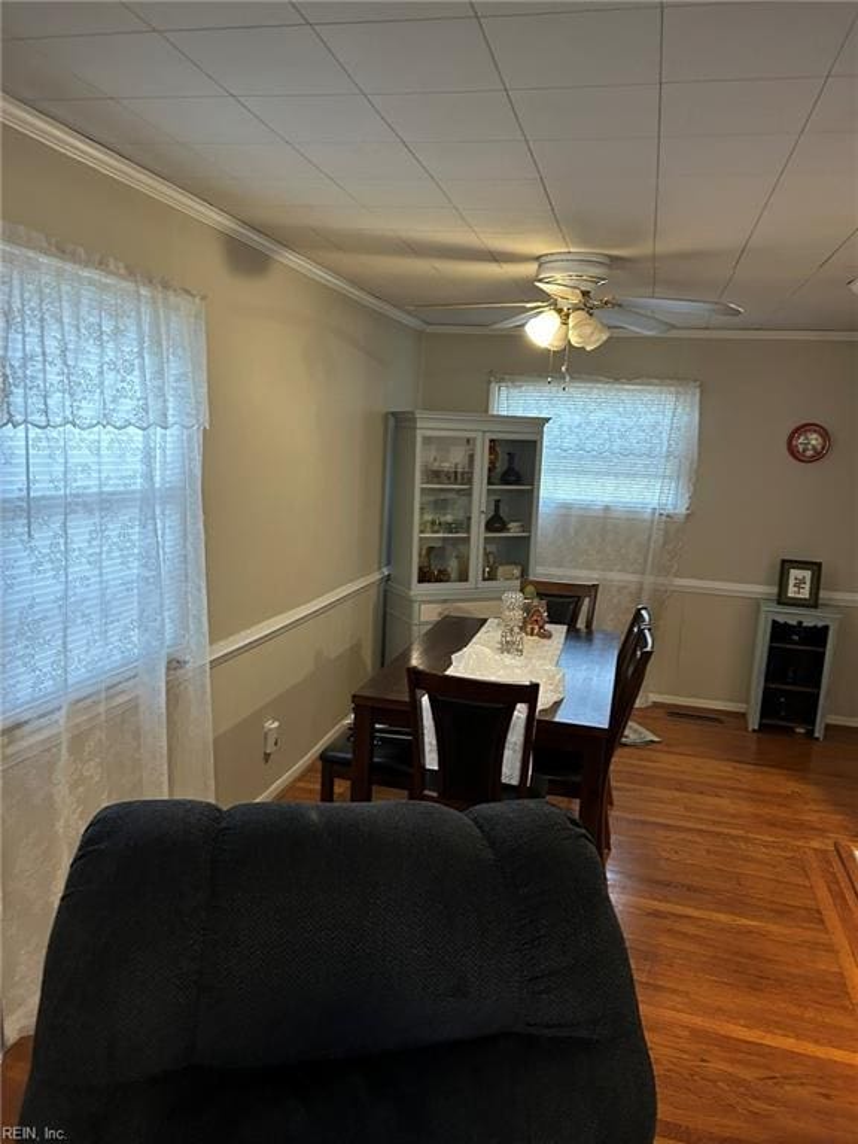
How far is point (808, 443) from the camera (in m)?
4.832
